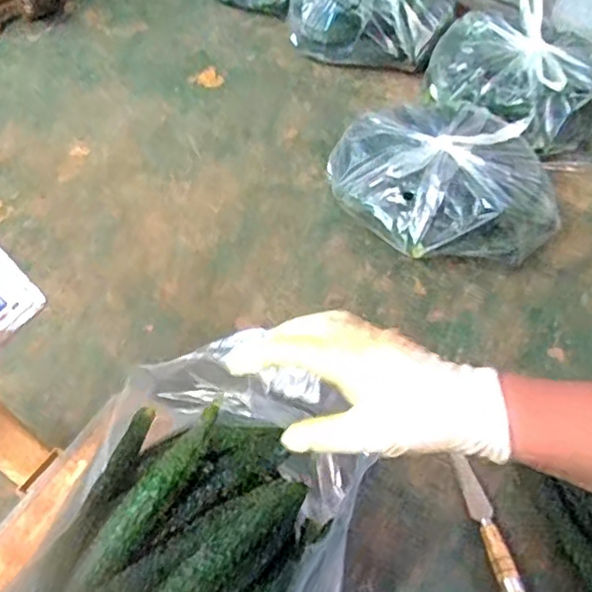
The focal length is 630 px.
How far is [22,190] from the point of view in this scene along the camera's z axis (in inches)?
45.51

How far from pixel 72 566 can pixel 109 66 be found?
112.7cm

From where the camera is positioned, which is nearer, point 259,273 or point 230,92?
point 259,273

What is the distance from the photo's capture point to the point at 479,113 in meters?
1.059

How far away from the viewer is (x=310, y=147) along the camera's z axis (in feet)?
3.988

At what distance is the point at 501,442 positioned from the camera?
1.269ft

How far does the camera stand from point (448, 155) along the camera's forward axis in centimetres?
96.7

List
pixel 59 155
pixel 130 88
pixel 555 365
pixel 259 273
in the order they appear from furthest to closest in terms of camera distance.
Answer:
pixel 130 88
pixel 59 155
pixel 259 273
pixel 555 365

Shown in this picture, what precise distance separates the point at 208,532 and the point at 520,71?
90.0 centimetres

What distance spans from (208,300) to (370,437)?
0.648 meters

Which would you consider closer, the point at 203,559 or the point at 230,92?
the point at 203,559

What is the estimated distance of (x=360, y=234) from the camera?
108.6cm

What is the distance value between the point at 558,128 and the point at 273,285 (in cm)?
54.4

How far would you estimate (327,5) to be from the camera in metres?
1.238

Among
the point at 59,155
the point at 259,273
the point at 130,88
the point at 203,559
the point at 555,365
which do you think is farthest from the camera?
the point at 130,88

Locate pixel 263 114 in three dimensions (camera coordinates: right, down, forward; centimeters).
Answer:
(-6.6, -36.6, 127.8)

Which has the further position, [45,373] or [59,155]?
[59,155]

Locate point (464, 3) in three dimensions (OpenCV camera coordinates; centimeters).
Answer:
(36.7, -63.9, 140.7)

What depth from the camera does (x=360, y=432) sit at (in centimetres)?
39.9

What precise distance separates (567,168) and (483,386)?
2.797ft

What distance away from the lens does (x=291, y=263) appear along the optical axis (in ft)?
3.421

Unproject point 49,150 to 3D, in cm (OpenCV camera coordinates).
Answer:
(-48.6, -28.7, 122.5)

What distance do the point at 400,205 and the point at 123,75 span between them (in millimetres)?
754
